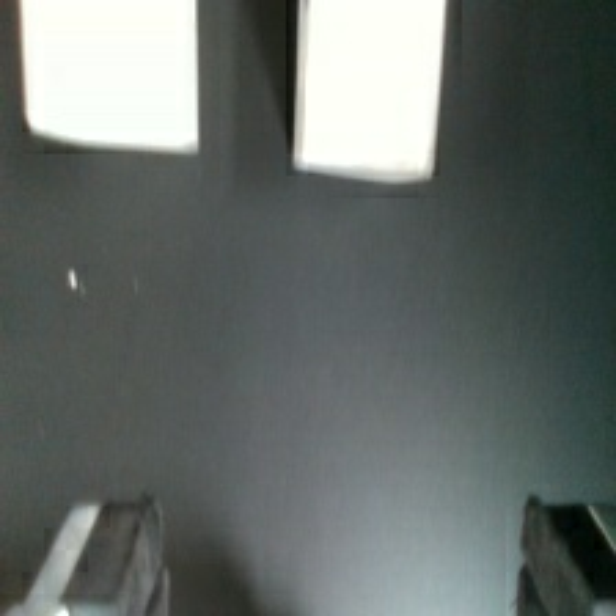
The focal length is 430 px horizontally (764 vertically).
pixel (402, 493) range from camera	13.9 cm.
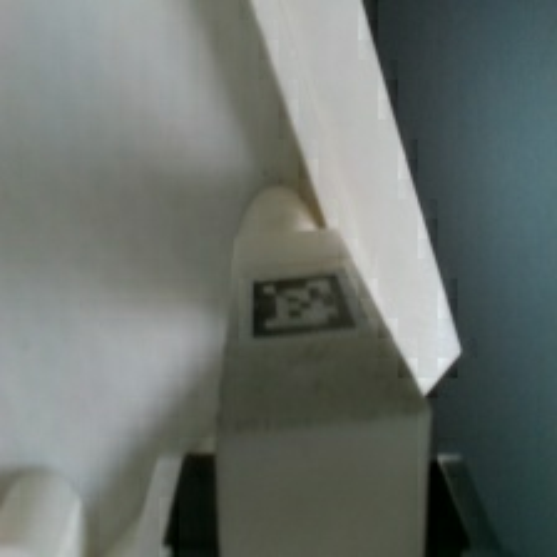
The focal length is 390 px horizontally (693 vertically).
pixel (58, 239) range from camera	14.1 cm.
